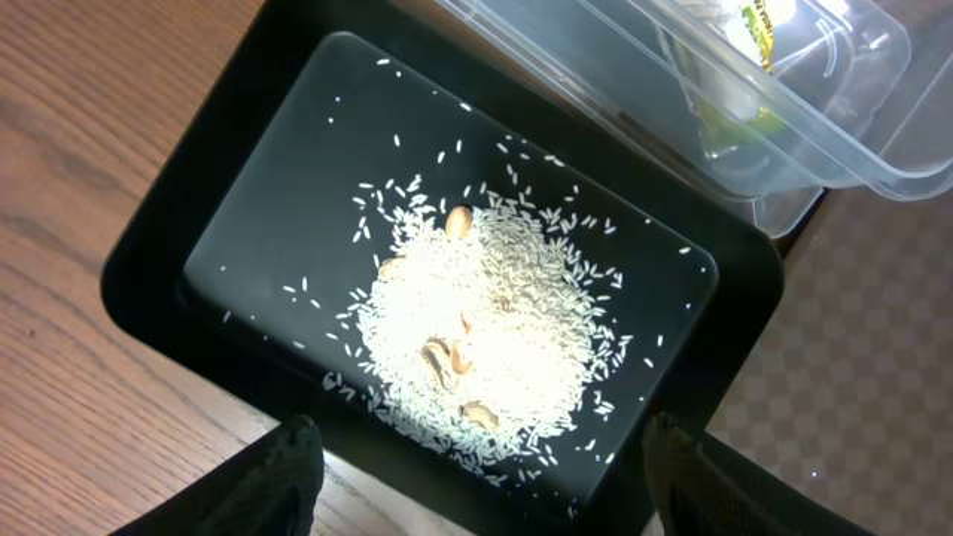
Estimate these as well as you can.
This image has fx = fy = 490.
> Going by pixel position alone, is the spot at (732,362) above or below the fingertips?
Above
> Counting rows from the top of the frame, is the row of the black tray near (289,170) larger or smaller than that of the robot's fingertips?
Smaller
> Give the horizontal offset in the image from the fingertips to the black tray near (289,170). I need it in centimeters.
Left by 9.9 cm
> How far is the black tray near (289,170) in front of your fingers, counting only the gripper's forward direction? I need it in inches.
7.0 in
